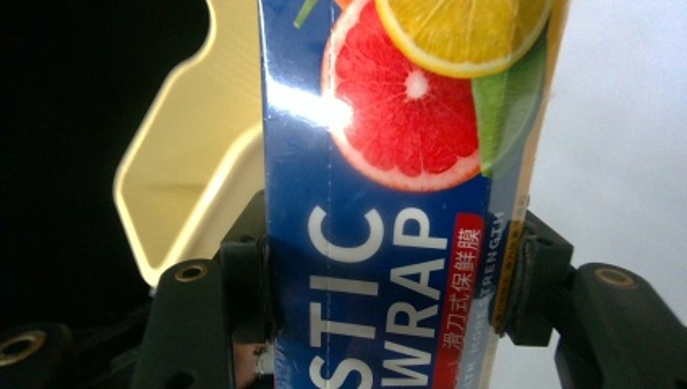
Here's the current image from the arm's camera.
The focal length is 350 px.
Seen from the camera, which is farther off, pixel 354,62 or pixel 545,188?
=> Pixel 545,188.
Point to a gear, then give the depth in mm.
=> No gear in view, so I can't say.
Roughly how far is pixel 563,107 from pixel 577,230 in the actual scene?
=> Around 97mm, point to point.
I want to know how far the box located at 389,211 is from pixel 75,169.
=> The distance is about 866mm.
